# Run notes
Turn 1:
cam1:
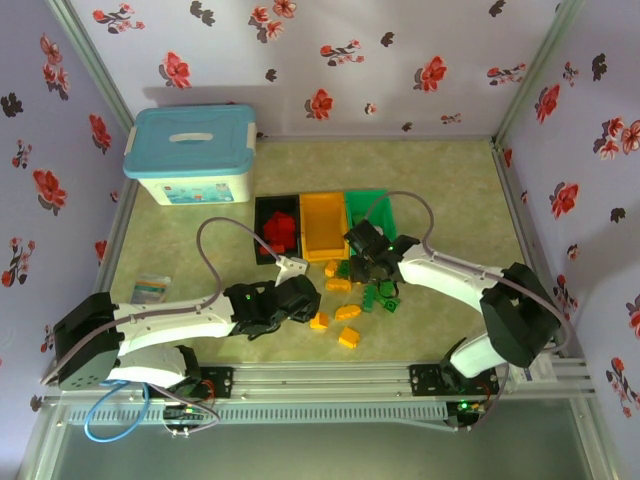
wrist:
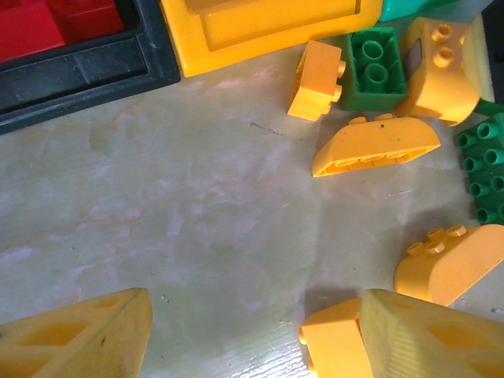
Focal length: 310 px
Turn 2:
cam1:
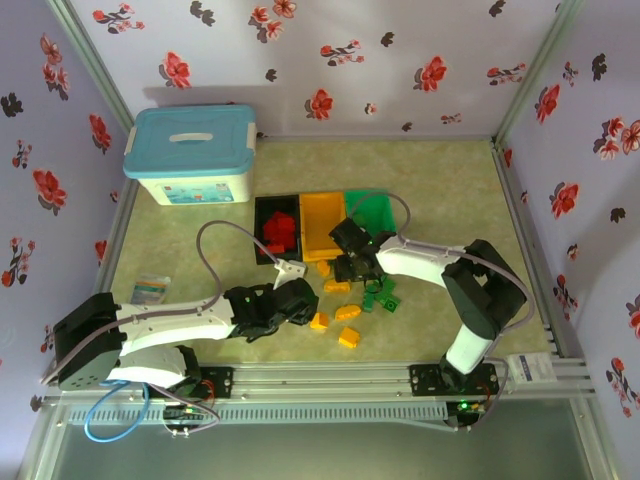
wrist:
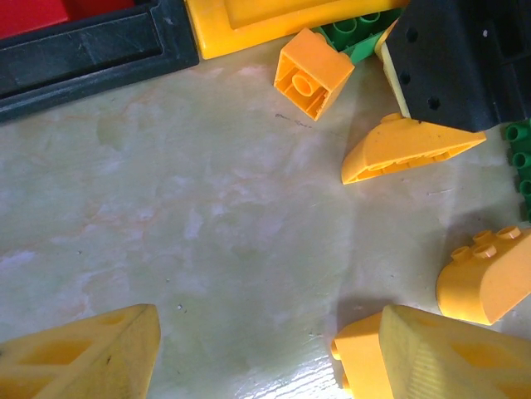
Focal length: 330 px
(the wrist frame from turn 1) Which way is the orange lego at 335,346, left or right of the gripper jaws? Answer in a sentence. The lateral correction needed for the orange lego at 335,346 is to the right.
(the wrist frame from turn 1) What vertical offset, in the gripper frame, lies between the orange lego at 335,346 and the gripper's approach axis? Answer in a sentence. For the arm to point straight at the orange lego at 335,346, its up/down shift in the gripper's own frame is 6.5 centimeters down.
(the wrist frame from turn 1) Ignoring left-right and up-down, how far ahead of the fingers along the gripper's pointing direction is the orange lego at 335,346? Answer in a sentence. The along-axis distance from the fingertips to the orange lego at 335,346 works out to 2.3 centimeters.
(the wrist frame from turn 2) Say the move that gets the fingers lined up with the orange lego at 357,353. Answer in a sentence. You point straight at the orange lego at 357,353 after moving 3.8 centimeters right and 5.5 centimeters down.
